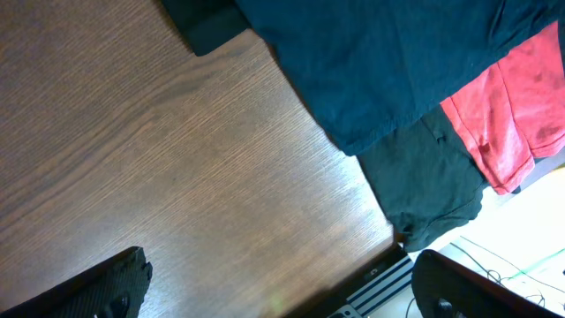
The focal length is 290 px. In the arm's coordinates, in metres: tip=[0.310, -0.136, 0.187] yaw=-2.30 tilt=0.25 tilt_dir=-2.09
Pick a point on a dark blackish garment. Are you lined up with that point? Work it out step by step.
Dark blackish garment: pixel (426, 180)
Going straight down, the gripper lands at: (231, 120)
Error right in the picture ~ 0.224 m
Error up in the picture ~ -0.083 m
Picture right, in the arm's axes = (cos(yaw), sin(yaw)) = (cos(-2.30), sin(-2.30)) = (-0.666, -0.746)
Picture up, in the arm's axes = (-sin(yaw), cos(yaw)) = (0.746, -0.666)
Move = error right * picture right + error up * picture up = 0.224 * (-0.666, -0.746) + (-0.083) * (0.746, -0.666) = (-0.211, -0.112) m
New position = tip + move = (0.310, -0.136) + (-0.211, -0.112) = (0.099, -0.248) m
Distance to move = sqrt((-0.211)**2 + (-0.112)**2) = 0.239 m
Lined up (within 0.02 m)? 0.239 >= 0.02, so no
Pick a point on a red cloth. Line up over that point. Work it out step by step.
Red cloth: pixel (505, 110)
Going straight down, the gripper lands at: (231, 120)
Error right in the picture ~ 0.299 m
Error up in the picture ~ 0.000 m
Picture right, in the arm's axes = (cos(yaw), sin(yaw)) = (cos(-2.30), sin(-2.30)) = (-0.666, -0.746)
Picture up, in the arm's axes = (-sin(yaw), cos(yaw)) = (0.746, -0.666)
Move = error right * picture right + error up * picture up = 0.299 * (-0.666, -0.746) + 0.000 * (0.746, -0.666) = (-0.199, -0.223) m
New position = tip + move = (0.310, -0.136) + (-0.199, -0.223) = (0.111, -0.359) m
Distance to move = sqrt((-0.199)**2 + (-0.223)**2) = 0.299 m
Lined up before moving (within 0.02 m)? 0.299 >= 0.02, so no
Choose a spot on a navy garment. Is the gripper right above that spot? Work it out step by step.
Navy garment: pixel (380, 56)
Going straight down, the gripper lands at: (231, 120)
Error right in the picture ~ 0.135 m
Error up in the picture ~ 0.058 m
Picture right, in the arm's axes = (cos(yaw), sin(yaw)) = (cos(-2.30), sin(-2.30)) = (-0.666, -0.746)
Picture up, in the arm's axes = (-sin(yaw), cos(yaw)) = (0.746, -0.666)
Move = error right * picture right + error up * picture up = 0.135 * (-0.666, -0.746) + 0.058 * (0.746, -0.666) = (-0.047, -0.139) m
New position = tip + move = (0.310, -0.136) + (-0.047, -0.139) = (0.263, -0.275) m
Distance to move = sqrt((-0.047)**2 + (-0.139)**2) = 0.147 m
Lined up (within 0.02 m)? 0.147 >= 0.02, so no
